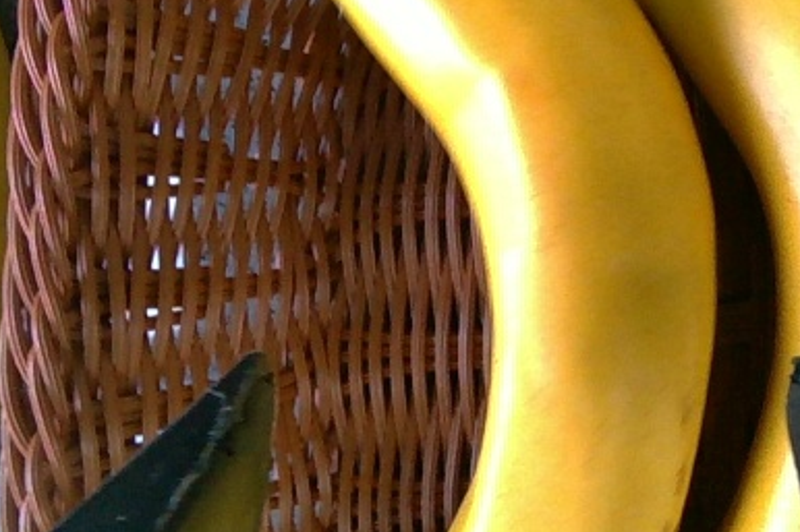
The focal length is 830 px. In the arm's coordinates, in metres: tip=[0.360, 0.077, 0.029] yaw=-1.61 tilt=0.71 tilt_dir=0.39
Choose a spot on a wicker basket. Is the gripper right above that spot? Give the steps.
Wicker basket: pixel (235, 191)
Going straight down, the gripper lands at: (548, 371)
Error right in the picture ≈ -0.073 m
Error up in the picture ≈ 0.029 m
Picture right, in the arm's axes = (cos(yaw), sin(yaw)) = (cos(-1.61), sin(-1.61)) = (-0.039, -0.999)
Picture up, in the arm's axes = (-sin(yaw), cos(yaw)) = (0.999, -0.039)
Move = error right × picture right + error up × picture up = -0.073 × (-0.039, -0.999) + 0.029 × (0.999, -0.039) = (0.032, 0.072) m
Target = tip + move = (0.360, 0.077) + (0.032, 0.072) = (0.392, 0.149) m
Length of the move = √(0.032² + 0.072²) = 0.079 m
Lined up (within 0.02 m)? 0.079 ≥ 0.02, so no
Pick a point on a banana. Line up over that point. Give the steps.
Banana: pixel (488, 9)
Going straight down, the gripper lands at: (548, 371)
Error right in the picture ≈ -0.008 m
Error up in the picture ≈ 0.050 m
Picture right, in the arm's axes = (cos(yaw), sin(yaw)) = (cos(-1.61), sin(-1.61)) = (-0.039, -0.999)
Picture up, in the arm's axes = (-sin(yaw), cos(yaw)) = (0.999, -0.039)
Move = error right × picture right + error up × picture up = -0.008 × (-0.039, -0.999) + 0.050 × (0.999, -0.039) = (0.050, 0.006) m
Target = tip + move = (0.360, 0.077) + (0.050, 0.006) = (0.410, 0.083) m
Length of the move = √(0.050² + 0.006²) = 0.050 m
Lined up already (within 0.02 m)? 0.050 ≥ 0.02, so no
